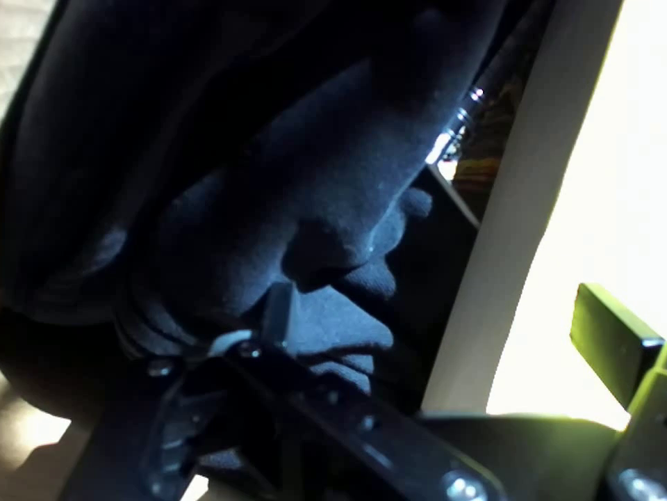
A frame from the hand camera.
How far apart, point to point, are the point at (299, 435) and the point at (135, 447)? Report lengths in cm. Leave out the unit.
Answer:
2.8
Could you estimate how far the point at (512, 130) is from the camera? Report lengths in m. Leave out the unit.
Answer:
0.193
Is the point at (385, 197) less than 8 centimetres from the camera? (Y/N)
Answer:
N
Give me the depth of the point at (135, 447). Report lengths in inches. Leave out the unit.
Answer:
3.4
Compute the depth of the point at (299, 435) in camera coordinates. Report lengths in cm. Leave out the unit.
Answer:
9.3
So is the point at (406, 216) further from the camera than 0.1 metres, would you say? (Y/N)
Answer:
Y
